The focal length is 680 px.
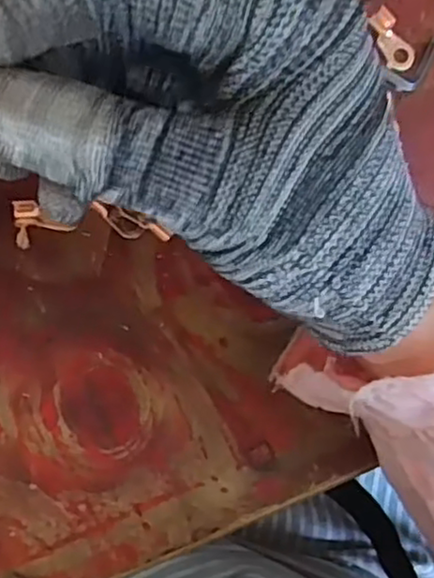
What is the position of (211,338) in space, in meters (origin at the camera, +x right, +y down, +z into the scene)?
(-0.002, 0.020, 0.278)

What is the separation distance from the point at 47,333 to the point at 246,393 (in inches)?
3.24

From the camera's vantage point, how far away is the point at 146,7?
14.9cm

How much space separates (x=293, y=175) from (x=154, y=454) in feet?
0.497

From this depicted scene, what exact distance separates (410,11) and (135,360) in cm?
18.4

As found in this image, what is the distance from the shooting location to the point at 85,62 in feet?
0.542

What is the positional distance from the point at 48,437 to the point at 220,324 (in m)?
0.082

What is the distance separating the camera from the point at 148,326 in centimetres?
27.5

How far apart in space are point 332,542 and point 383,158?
0.334 meters

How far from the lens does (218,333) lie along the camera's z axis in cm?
27.9

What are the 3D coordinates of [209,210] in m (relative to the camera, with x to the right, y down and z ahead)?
(-0.002, -0.017, 0.154)

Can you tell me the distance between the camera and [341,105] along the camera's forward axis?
154 mm

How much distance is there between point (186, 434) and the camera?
27.2cm

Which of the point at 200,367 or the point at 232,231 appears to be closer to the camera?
the point at 232,231

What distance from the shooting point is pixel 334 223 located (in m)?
0.160

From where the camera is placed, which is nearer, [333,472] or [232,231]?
[232,231]

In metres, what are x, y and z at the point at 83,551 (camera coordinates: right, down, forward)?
(-0.053, 0.104, 0.262)

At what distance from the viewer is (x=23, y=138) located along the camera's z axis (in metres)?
0.149

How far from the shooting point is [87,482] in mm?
265

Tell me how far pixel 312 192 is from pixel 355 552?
0.331 metres

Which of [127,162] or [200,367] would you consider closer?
[127,162]
